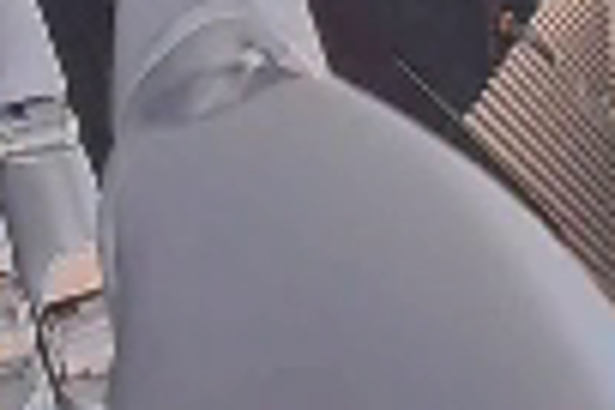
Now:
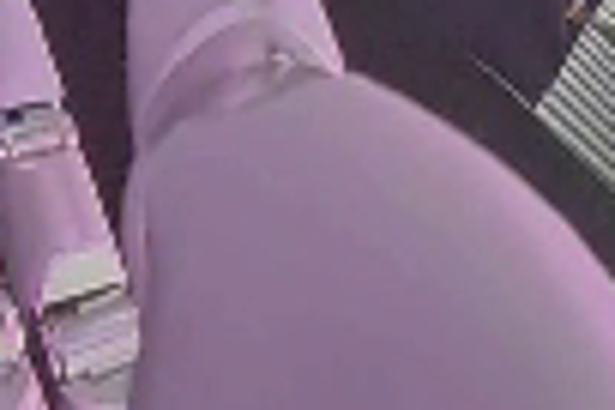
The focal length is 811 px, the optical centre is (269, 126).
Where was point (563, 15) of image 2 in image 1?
[495, 28]
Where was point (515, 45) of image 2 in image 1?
[446, 56]
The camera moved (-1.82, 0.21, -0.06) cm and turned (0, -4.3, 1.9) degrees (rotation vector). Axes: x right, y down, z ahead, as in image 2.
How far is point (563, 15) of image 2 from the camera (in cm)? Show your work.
Match in image 1: (495, 28)
Lens distortion: too large to triangulate
Estimated depth: about 130.2 cm
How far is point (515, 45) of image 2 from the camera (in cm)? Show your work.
Match in image 1: (446, 56)
Lens distortion: too large to triangulate
Estimated depth: about 130.6 cm
